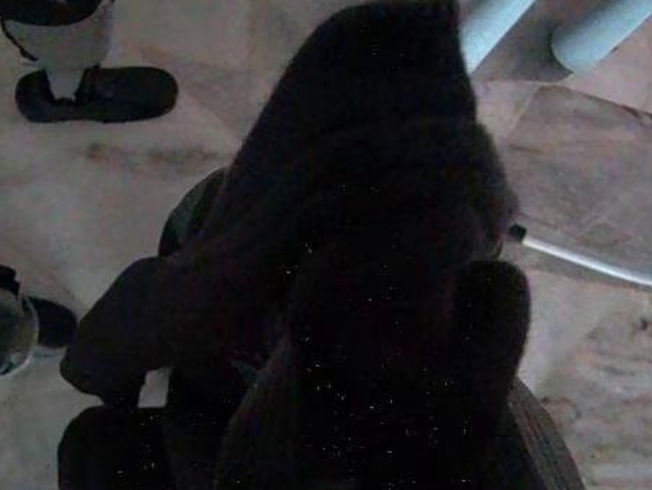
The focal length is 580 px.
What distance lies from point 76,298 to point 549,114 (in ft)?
2.410

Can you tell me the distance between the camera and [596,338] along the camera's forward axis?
890 millimetres

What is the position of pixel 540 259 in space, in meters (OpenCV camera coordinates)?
(0.323, 0.022, 0.879)

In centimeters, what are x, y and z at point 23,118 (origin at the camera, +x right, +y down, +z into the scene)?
(-37.1, -15.5, 70.9)

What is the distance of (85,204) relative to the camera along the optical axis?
0.715m

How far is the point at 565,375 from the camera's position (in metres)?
0.867

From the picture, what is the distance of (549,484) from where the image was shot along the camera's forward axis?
0.213 ft

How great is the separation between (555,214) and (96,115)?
667 mm

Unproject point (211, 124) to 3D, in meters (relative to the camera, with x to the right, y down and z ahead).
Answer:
(-0.150, -0.158, 0.761)

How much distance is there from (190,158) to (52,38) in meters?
0.340

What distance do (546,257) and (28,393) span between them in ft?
2.395

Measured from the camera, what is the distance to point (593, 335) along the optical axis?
89.0 centimetres

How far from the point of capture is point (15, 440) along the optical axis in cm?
67.7

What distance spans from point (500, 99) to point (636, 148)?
0.257m

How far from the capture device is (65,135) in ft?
2.357

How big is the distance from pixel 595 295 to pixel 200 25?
0.702 meters

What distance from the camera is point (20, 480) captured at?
0.675 metres

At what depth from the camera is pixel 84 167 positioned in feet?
2.361
